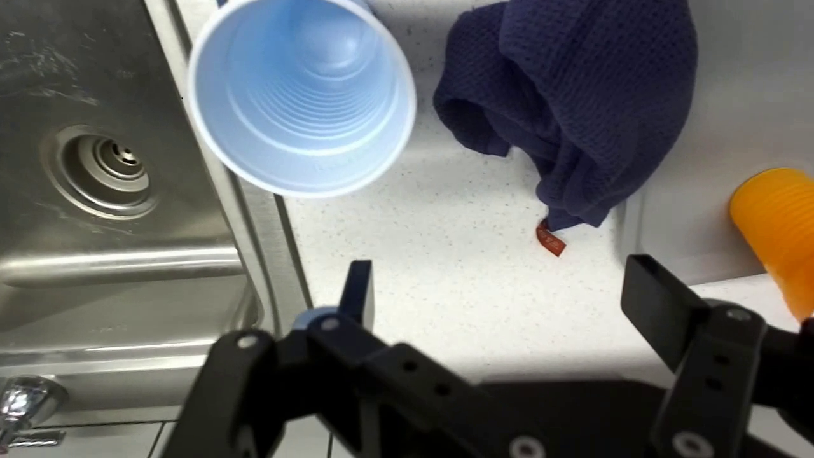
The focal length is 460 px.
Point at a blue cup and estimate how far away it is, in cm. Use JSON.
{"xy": [301, 97], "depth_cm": 26.6}
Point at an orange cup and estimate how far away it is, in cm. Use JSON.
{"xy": [772, 199], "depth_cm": 33.4}
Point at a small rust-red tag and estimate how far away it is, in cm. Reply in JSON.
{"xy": [552, 243], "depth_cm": 38.7}
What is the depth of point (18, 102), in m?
0.445
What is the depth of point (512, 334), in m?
0.470
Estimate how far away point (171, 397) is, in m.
0.519
